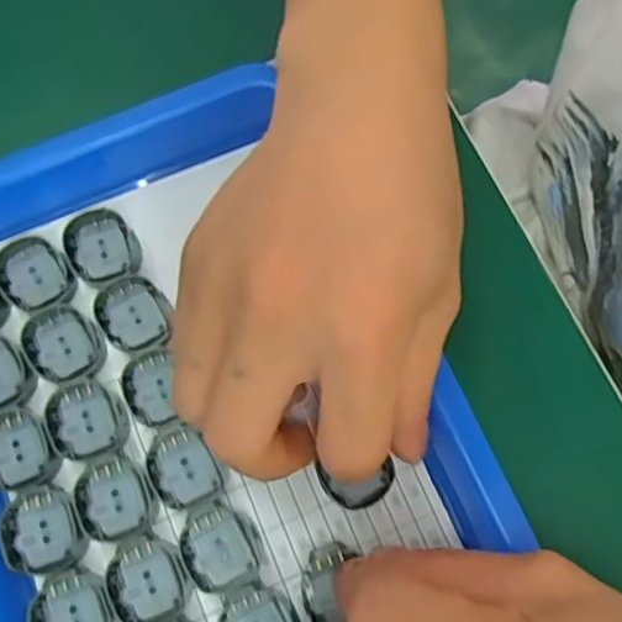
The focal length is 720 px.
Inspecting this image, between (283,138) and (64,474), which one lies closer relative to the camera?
(283,138)

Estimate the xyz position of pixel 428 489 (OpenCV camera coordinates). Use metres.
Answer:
(0.041, 0.062, 0.250)

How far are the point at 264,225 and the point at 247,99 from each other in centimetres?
10.1

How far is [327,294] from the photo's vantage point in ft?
0.606

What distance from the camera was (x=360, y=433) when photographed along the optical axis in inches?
7.78

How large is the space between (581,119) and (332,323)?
212 mm

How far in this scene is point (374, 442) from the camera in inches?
7.88

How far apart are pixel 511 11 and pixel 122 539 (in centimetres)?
119.0

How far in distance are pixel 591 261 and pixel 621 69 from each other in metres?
0.085

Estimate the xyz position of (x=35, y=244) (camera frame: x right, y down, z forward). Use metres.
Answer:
(-0.103, -0.025, 0.271)

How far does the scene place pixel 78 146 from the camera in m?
0.268

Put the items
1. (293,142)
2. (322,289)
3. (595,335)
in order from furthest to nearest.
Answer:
(595,335)
(293,142)
(322,289)

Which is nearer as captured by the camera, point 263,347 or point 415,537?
point 263,347

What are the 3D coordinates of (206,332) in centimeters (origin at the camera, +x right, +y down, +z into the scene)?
(-3.0, 0.6, 20.8)

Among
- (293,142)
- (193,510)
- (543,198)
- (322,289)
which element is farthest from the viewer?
(543,198)

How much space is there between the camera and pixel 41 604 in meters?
0.239

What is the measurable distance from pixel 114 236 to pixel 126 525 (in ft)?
0.345

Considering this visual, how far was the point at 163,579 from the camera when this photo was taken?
0.240 m

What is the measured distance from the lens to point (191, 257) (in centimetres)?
22.2

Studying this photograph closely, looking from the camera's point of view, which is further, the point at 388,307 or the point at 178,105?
the point at 178,105

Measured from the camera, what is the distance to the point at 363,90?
0.210 meters

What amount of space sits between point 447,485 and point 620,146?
0.179m

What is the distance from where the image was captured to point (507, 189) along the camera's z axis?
0.379 metres
